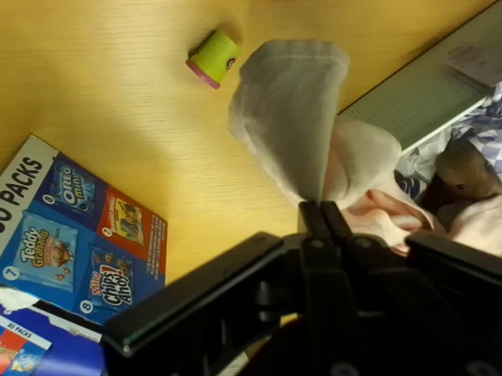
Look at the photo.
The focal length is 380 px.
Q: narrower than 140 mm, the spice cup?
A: yes
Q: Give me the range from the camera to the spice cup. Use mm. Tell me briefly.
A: Maybe 449 mm.
